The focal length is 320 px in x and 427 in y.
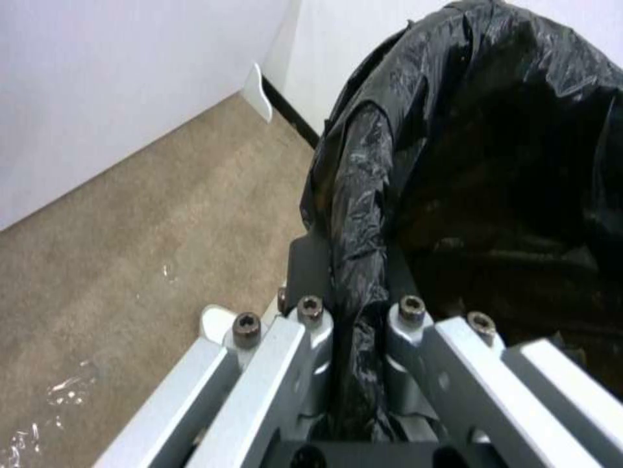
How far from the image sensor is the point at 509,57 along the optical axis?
5.83 inches

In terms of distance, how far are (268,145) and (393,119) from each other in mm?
1031

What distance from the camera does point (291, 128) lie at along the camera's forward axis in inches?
49.81

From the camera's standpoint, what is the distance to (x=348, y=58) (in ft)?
3.713

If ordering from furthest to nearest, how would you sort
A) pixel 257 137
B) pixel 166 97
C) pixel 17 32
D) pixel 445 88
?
pixel 257 137
pixel 166 97
pixel 17 32
pixel 445 88

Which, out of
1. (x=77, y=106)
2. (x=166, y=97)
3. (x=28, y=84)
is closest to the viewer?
(x=28, y=84)

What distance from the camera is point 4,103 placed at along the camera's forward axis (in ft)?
1.285

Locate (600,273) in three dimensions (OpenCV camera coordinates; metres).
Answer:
(0.175, 0.019, 0.189)

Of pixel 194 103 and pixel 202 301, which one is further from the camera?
pixel 194 103

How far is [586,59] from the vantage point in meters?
0.152

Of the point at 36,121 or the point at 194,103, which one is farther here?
the point at 194,103

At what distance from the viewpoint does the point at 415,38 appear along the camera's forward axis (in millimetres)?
124

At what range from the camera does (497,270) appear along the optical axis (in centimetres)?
19.8

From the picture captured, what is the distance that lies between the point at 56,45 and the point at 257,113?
2.559 feet

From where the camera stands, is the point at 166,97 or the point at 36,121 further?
the point at 166,97

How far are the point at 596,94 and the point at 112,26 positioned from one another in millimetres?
571

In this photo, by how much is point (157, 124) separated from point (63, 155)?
0.247m

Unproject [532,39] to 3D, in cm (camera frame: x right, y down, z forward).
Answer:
(10.2, -6.6, 14.4)

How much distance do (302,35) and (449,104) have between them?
1.109 metres

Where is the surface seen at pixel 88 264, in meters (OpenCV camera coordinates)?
(-0.408, 0.044, 0.573)

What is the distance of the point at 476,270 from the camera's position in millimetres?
199

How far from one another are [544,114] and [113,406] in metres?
0.604

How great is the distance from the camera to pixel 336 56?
1.141m
